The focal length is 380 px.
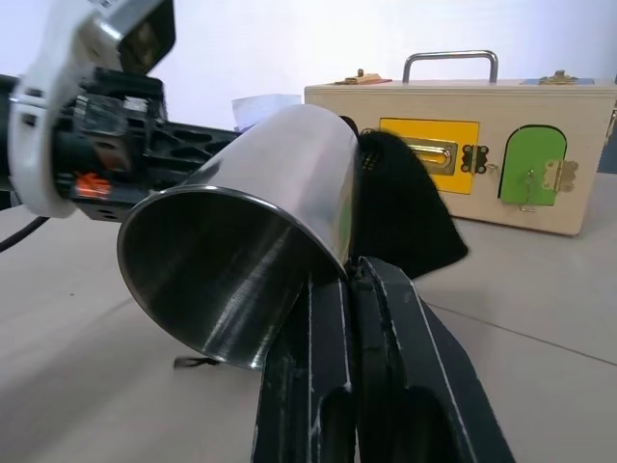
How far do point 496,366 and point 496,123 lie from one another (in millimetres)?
232

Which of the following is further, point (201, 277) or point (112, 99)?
point (112, 99)

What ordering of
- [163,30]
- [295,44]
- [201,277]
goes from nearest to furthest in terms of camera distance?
[201,277] < [163,30] < [295,44]

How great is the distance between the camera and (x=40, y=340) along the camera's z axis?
277mm

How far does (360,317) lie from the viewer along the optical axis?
0.225 ft

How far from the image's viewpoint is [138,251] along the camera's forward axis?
9.1 centimetres

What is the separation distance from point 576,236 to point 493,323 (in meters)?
0.172

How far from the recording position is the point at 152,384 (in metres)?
0.233

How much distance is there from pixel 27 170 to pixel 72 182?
0.016 meters

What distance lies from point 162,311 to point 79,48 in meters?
0.131

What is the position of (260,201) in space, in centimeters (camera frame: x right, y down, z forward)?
(-0.8, -0.6, 7.2)

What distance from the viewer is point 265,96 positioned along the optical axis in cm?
60.0

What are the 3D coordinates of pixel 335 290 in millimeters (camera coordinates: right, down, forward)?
(6, 11, 73)

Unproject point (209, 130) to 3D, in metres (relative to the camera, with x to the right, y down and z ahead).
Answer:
(-0.043, -0.045, 0.172)

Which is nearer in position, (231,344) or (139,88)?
(231,344)

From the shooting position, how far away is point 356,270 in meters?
0.083

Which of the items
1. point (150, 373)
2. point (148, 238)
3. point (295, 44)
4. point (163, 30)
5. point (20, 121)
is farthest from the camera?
point (295, 44)

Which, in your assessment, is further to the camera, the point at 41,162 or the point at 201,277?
the point at 41,162

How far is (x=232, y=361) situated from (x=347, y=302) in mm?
57

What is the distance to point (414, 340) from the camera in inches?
2.46

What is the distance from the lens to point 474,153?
377mm

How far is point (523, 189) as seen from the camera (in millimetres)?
362

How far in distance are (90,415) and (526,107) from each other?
0.407 metres
